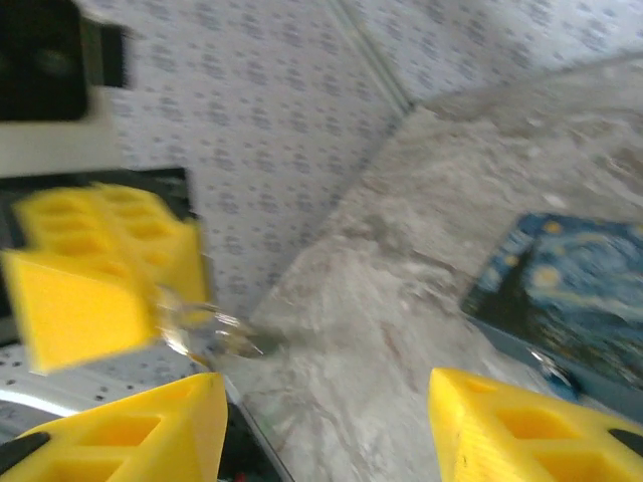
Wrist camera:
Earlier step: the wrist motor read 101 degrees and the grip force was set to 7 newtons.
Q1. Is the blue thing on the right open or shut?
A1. Shut

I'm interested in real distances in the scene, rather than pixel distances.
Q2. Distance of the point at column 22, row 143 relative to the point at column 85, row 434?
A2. 0.120 metres.

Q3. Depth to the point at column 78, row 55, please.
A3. 0.136 metres.

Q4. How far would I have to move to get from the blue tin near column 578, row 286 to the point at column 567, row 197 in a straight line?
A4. 0.200 metres.

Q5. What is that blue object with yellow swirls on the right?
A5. It is a box or tin decorated with a Starry Night style painting.

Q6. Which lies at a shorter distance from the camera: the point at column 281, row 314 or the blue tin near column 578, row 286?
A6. The blue tin near column 578, row 286.

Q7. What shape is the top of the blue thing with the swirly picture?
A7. Rectangular

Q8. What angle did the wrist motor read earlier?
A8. 101 degrees

